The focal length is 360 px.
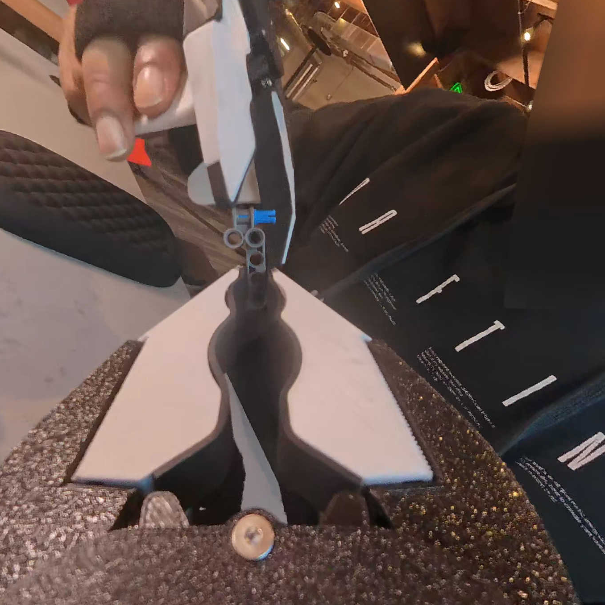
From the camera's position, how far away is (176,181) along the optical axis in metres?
1.83

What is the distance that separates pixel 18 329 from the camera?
0.18 metres

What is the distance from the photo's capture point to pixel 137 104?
0.445 ft

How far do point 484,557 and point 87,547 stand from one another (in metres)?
0.06

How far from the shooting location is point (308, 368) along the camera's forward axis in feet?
0.29

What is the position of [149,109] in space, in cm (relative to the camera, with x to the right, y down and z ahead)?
(-6.1, -7.6, 13.6)

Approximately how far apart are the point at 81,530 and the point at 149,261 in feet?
0.91

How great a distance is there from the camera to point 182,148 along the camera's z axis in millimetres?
206

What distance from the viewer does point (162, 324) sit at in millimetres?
98

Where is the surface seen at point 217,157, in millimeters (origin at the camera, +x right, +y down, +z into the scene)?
(-29, -49, 119)

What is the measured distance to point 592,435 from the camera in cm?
21.9

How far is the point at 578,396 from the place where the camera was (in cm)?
21.8

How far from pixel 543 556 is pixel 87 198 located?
34.4 cm

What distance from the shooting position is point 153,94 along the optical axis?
0.439ft

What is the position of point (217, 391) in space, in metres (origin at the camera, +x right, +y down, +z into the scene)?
(-0.020, 0.020, 0.079)

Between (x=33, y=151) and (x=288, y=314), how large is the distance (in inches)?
12.19

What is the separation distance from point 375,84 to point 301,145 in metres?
5.49

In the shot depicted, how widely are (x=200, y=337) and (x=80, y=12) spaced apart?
6.22 inches
